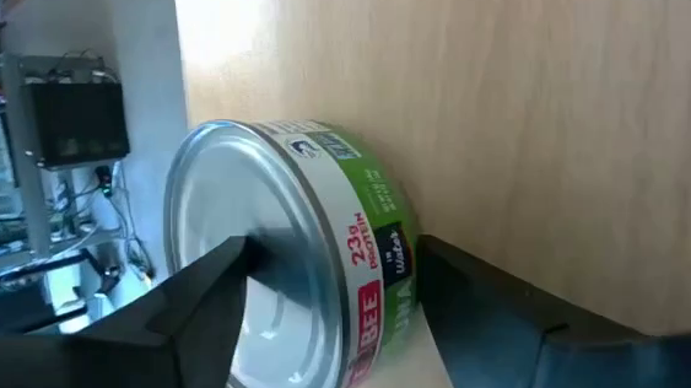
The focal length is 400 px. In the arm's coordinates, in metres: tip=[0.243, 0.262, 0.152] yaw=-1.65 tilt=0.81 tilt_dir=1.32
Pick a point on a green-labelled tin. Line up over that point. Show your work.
Green-labelled tin: at (311, 257)
Where the gripper would land: (337, 255)
Offset right in the picture ≈ 0.007 m, after correcting for the viewing angle (in raw pixels, the point is left of the landing spot)
Offset up in the picture ≈ 0.008 m
Picture right, in the arm's axes = (cos(yaw), sin(yaw)) = (cos(-1.65), sin(-1.65)) = (-0.079, -0.997)
Picture up, in the arm's axes = (-sin(yaw), cos(yaw)) = (0.997, -0.079)
Move = offset right × picture right + offset up × picture up = 0.007 × (-0.079, -0.997) + 0.008 × (0.997, -0.079) = (0.007, -0.008) m
Target = tip + move = (0.243, 0.262) + (0.007, -0.008) = (0.250, 0.254) m
Length of the move = √(0.007² + (-0.008)²) = 0.011 m
Lined up before moving (within 0.02 m)? 0.011 < 0.02, so yes
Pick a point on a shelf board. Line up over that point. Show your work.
Shelf board: at (519, 108)
Where the gripper would land: (337, 255)
Offset right in the picture ≈ 0.036 m
Offset up in the picture ≈ 0.041 m
Picture right, in the arm's axes = (cos(yaw), sin(yaw)) = (cos(-1.65), sin(-1.65)) = (-0.079, -0.997)
Picture up, in the arm's axes = (-sin(yaw), cos(yaw)) = (0.997, -0.079)
Move = offset right × picture right + offset up × picture up = 0.036 × (-0.079, -0.997) + 0.041 × (0.997, -0.079) = (0.038, -0.039) m
Target = tip + move = (0.243, 0.262) + (0.038, -0.039) = (0.281, 0.223) m
Length of the move = √(0.038² + (-0.039)²) = 0.054 m
Lined up before moving (within 0.02 m)? 0.054 ≥ 0.02, so no
